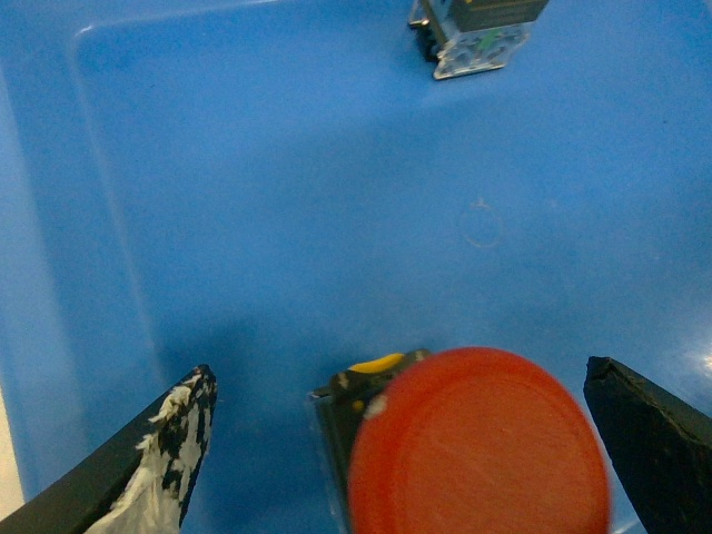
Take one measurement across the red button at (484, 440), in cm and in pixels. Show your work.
True span ~ 3.6 cm
Opposite edges: (356, 440), (597, 440)
Span in the image = 597 - 356 = 241 px
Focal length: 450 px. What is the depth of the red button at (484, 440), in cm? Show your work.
Depth = focal length * true span / span in the image = 450 * 3.6 / 241 = 6.7 cm
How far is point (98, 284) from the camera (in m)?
0.12
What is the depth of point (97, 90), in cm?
14.2
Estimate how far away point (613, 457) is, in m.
0.09
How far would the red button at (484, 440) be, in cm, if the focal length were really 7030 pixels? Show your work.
Depth = focal length * true span / span in the image = 7030 * 3.6 / 241 = 105.0 cm
